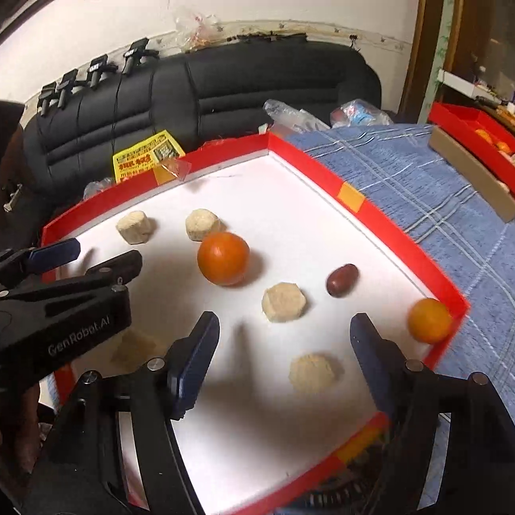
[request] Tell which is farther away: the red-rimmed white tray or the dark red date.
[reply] The red-rimmed white tray.
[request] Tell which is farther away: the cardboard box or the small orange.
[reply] The cardboard box.
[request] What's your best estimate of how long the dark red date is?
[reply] 2.7 cm.
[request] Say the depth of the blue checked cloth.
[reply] 21.3 cm.
